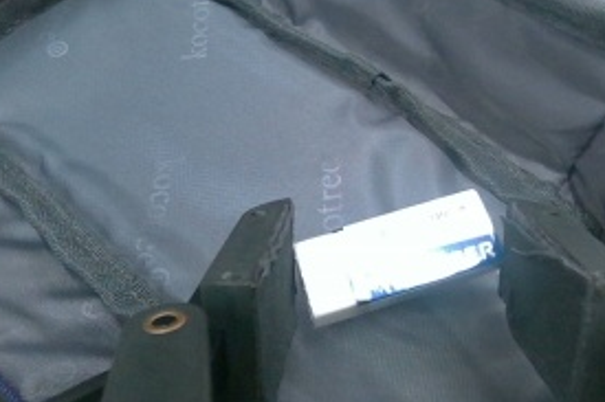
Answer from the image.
(1) Judging by the image, how wide do you think the white eraser at 392,253 is?
Solution: 0.7 inches
(2) Could you tell me how long the white eraser at 392,253 is in the real world?
A) 3.3 inches
B) 1.6 inches
Solution: B
(3) Compute the depth of the white eraser at 392,253 in camera coordinates.
A) 3.8 inches
B) 2.2 inches
Solution: A
